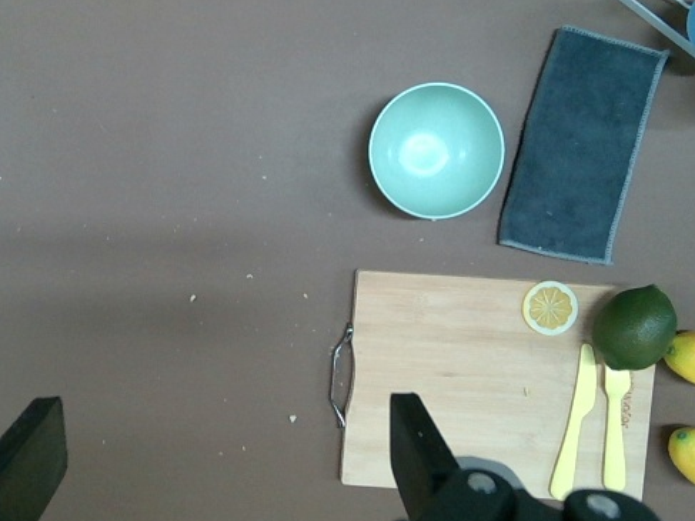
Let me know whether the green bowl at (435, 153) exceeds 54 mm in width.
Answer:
yes
